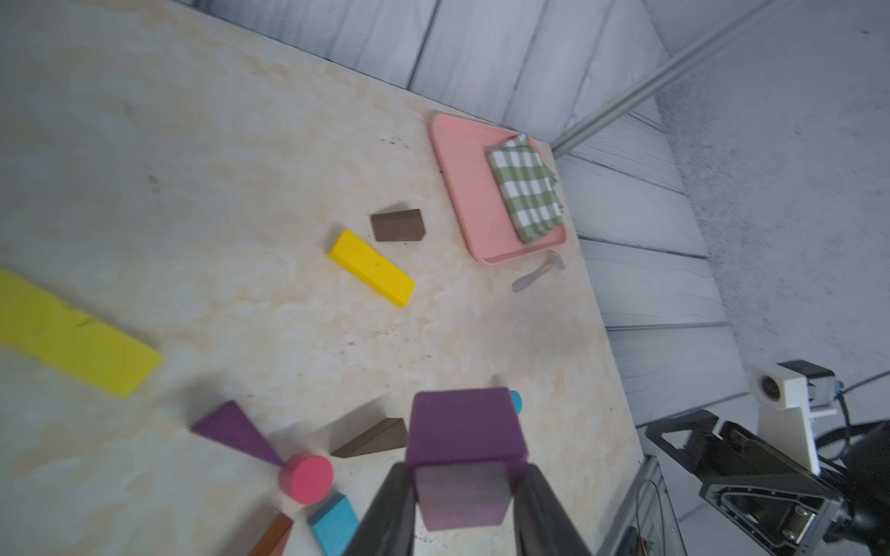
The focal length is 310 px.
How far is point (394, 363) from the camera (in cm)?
32.3
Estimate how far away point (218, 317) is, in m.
0.232
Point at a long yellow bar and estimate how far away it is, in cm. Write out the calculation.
Location: (353, 253)
Edge pixels: (337, 241), (410, 296)
Apparent span = sqrt((410 - 337)**2 + (296 - 241)**2) = 91 px
True span ~ 9.0 cm
Depth = focal length * true span / apparent span = 310 * 9.0 / 91 = 30.7 cm
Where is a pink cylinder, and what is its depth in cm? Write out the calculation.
Location: (307, 473)
Edge pixels: (287, 460), (328, 493)
Apparent span = sqrt((328 - 287)**2 + (493 - 460)**2) = 53 px
True span ~ 3.7 cm
Depth = focal length * true span / apparent span = 310 * 3.7 / 53 = 21.6 cm
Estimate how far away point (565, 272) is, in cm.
63.7
